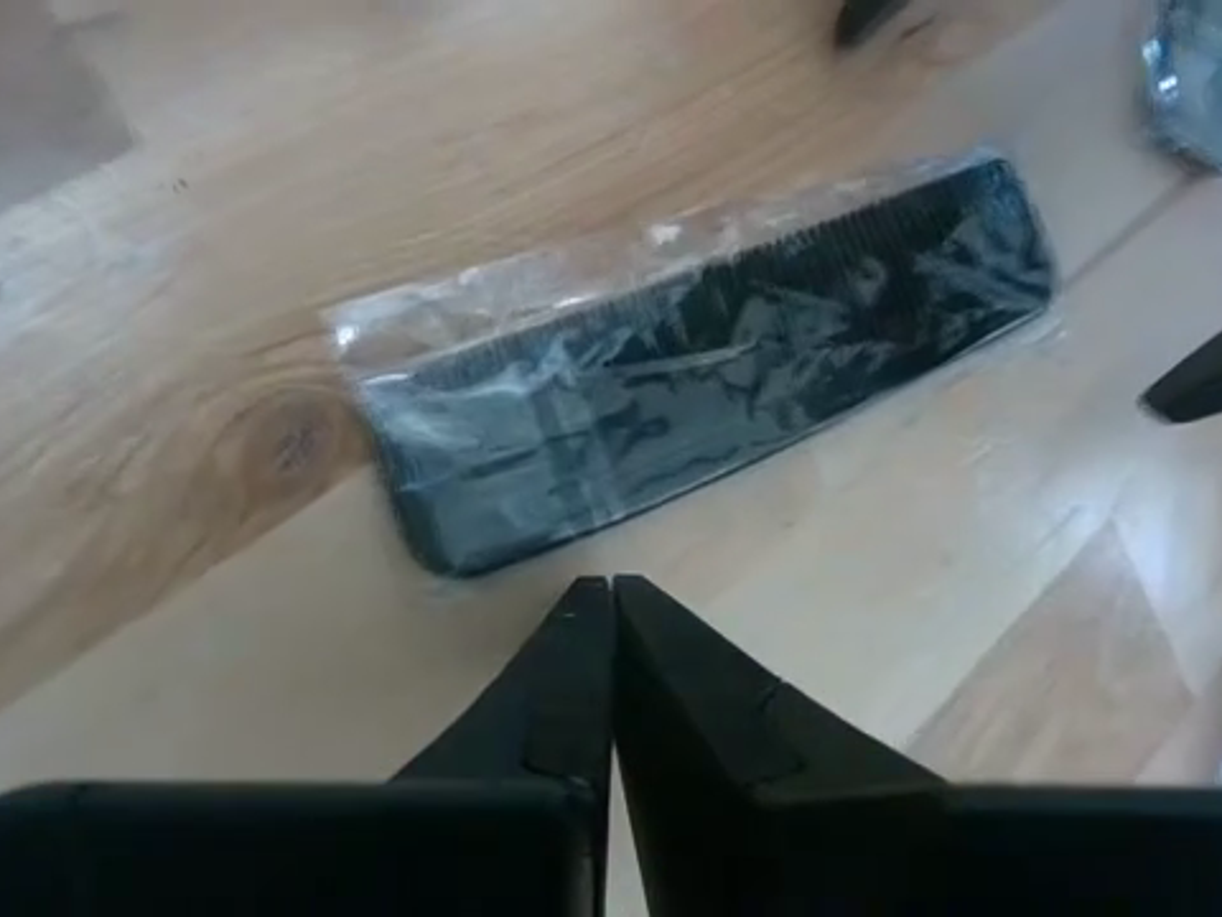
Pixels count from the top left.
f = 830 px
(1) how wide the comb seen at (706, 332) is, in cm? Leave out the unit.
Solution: 3.7
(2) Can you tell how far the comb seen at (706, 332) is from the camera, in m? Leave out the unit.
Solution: 0.122
